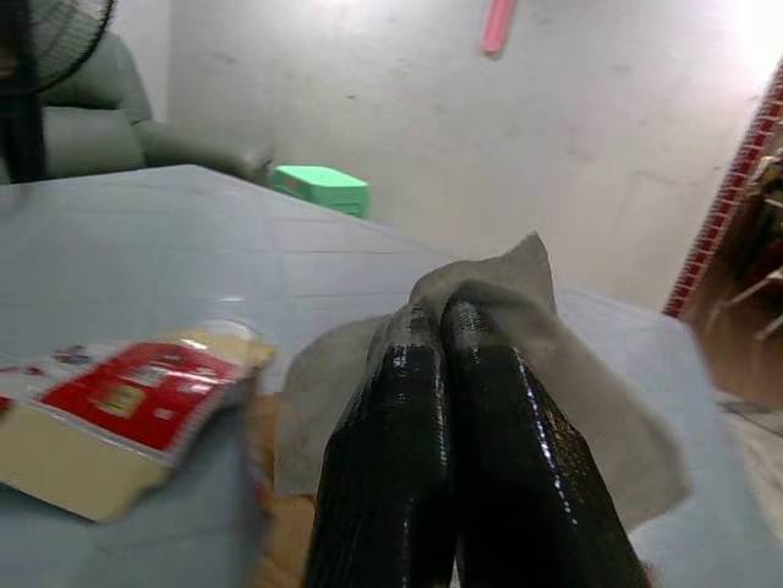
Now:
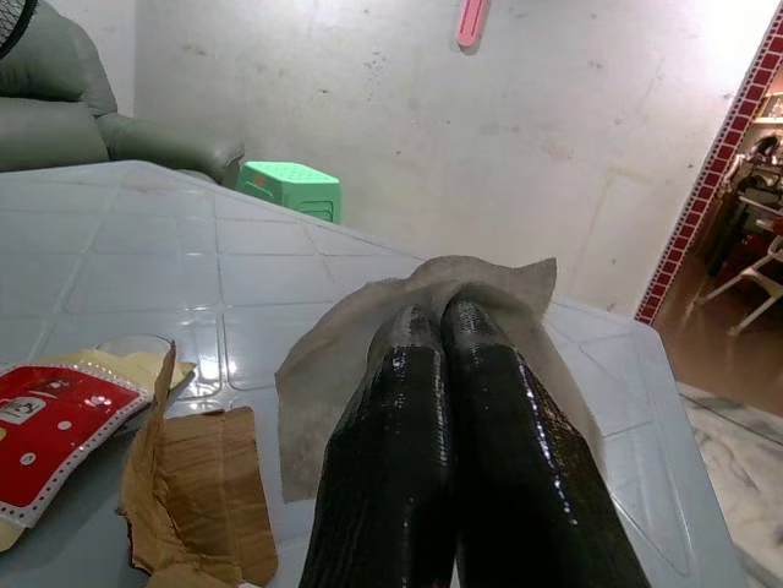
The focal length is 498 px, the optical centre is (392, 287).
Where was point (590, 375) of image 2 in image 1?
[623, 363]
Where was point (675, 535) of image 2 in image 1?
[707, 500]
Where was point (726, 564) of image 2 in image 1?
[754, 525]
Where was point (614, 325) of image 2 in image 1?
[644, 319]
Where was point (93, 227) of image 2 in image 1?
[162, 226]
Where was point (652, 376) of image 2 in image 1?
[682, 366]
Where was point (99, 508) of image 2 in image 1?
[217, 457]
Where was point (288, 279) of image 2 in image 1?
[340, 274]
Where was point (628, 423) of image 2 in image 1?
[660, 406]
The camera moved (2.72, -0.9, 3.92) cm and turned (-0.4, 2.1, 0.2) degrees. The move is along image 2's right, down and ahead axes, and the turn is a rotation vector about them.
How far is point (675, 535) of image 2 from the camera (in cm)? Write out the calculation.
Same point in image 1: (707, 500)
Lens distortion: small
Corrected for the turn = (707, 500) rotated by (0.4, -2.1, -0.2) degrees = (682, 490)
Shift in y = 490 − 535 = -45 px
Pixels from centre = 490 − 287 = 203 px
Depth = (focal length × move down − pixels from centre × move ahead) / shift = (498 × (-0.9) − 203 × 3.92) / (-45) = (-448.2 − 795.76) / (-45) = -1243.96 / (-45) = 27.6 cm
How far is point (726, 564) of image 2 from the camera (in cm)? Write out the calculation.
Same point in image 1: (754, 525)
Lens distortion: small
Corrected for the turn = (754, 525) rotated by (0.4, -2.1, -0.2) degrees = (727, 514)
Shift in y = 514 − 564 = -50 px
Pixels from centre = 514 − 287 = 227 px
Depth = (focal length × move down − pixels from centre × move ahead) / shift = (498 × (-0.9) − 227 × 3.92) / (-50) = (-448.2 − 889.84) / (-50) = -1338.04 / (-50) = 26.8 cm
